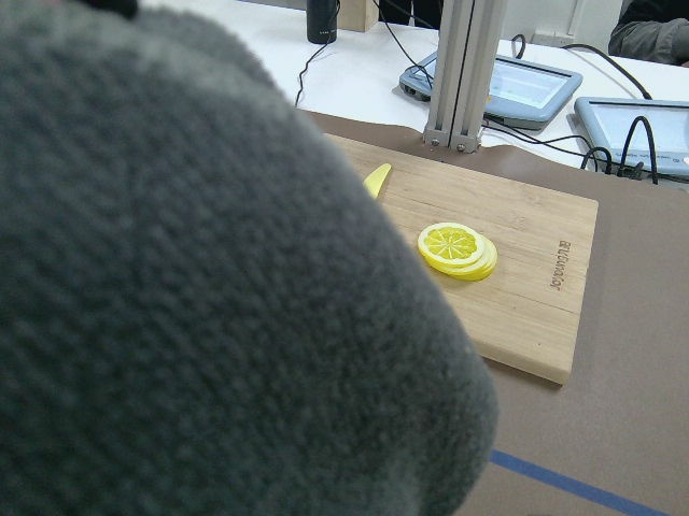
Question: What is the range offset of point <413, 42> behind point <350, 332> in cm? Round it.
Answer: 108 centimeters

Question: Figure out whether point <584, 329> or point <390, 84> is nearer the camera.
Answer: point <584, 329>

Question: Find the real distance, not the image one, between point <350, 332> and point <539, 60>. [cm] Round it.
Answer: 116 centimeters

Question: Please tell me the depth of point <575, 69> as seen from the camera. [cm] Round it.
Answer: 104 centimeters

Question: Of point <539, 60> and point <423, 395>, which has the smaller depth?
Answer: point <423, 395>

